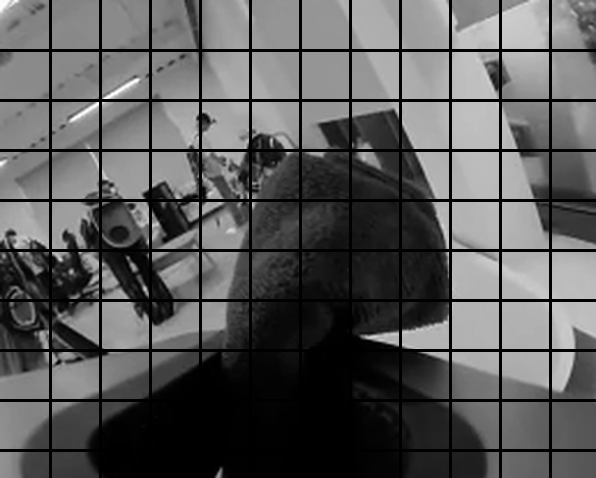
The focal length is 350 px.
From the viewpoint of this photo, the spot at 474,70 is 31.8 inches away.
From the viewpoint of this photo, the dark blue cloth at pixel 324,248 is 3.5 inches away.
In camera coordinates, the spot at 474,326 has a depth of 44.9 inches.
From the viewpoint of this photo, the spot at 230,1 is 84.2 inches away.
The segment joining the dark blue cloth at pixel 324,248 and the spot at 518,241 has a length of 43.4 inches.
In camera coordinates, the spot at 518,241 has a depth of 38.5 inches.
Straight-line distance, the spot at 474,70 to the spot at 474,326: 32.0 inches.
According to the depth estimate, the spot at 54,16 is 81.1 inches from the camera.
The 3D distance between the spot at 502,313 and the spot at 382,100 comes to 35.0 inches.
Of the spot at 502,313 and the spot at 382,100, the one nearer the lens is the spot at 502,313.
